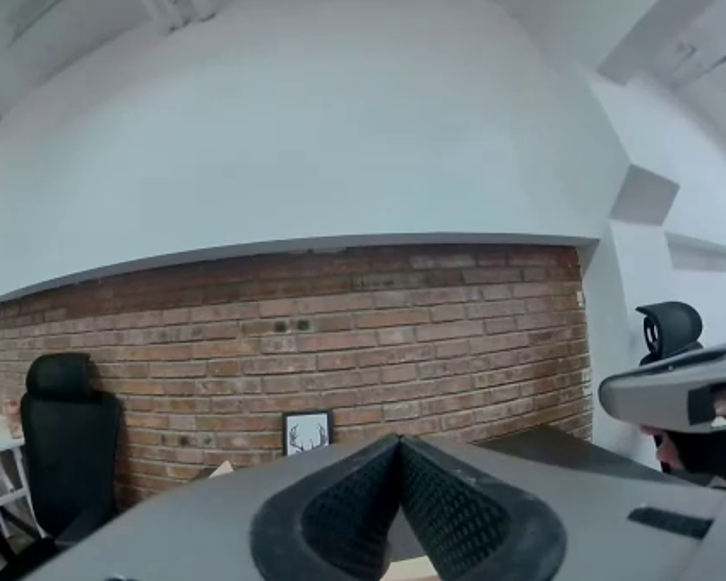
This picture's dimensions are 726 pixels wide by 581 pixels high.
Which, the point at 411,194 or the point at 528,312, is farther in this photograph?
the point at 528,312

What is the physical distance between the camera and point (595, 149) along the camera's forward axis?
0.744m

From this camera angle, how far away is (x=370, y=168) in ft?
2.324

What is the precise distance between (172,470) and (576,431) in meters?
1.471

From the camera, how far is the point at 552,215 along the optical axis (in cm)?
69.6

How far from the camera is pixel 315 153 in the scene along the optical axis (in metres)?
0.717

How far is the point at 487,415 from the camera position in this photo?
71.8 cm

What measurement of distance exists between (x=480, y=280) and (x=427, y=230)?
279 millimetres

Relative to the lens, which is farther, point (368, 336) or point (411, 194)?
point (368, 336)

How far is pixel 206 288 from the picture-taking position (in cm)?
78.7

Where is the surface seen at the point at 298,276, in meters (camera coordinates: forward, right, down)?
(0.797, -0.199, -0.043)

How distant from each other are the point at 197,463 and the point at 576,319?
56.56 inches

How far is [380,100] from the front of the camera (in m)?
0.761

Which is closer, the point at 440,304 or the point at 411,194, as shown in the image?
the point at 411,194

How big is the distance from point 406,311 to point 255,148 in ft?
2.233

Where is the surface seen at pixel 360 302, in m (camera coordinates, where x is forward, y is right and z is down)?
(0.785, -0.008, 0.036)

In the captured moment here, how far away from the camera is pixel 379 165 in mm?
711

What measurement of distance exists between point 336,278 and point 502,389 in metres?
0.652

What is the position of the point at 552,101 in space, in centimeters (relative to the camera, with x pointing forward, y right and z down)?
(80.4, 77.4, -83.2)

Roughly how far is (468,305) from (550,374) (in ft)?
1.330

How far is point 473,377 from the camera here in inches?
29.24
